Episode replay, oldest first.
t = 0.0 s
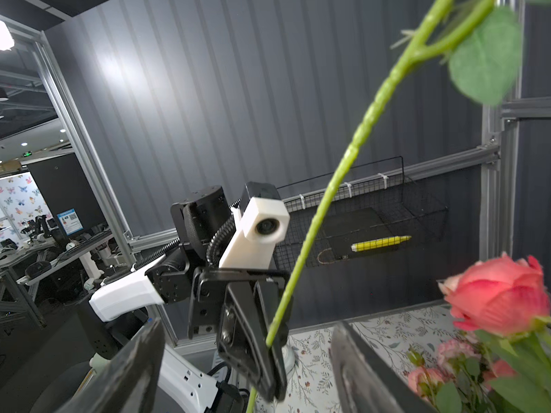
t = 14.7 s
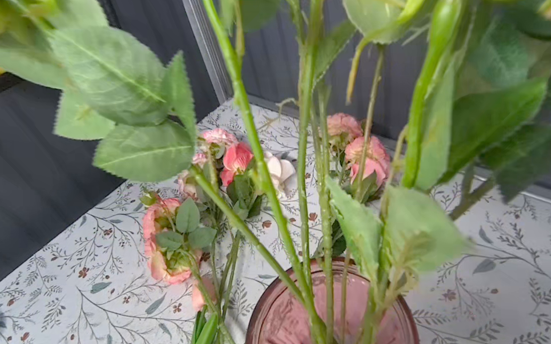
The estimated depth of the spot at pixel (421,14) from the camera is 11cm.
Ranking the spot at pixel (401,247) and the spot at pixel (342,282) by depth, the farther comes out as the spot at pixel (342,282).
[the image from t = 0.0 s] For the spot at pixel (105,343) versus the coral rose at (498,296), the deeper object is the spot at pixel (105,343).
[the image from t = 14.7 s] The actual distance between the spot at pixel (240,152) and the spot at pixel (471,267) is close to 39cm.
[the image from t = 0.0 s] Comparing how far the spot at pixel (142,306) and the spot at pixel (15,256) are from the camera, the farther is the spot at pixel (15,256).
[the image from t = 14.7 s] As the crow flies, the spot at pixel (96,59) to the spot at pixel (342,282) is 19cm.
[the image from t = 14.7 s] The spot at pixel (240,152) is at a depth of 60cm.
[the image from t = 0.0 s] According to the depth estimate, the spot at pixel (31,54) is 48cm from the camera.
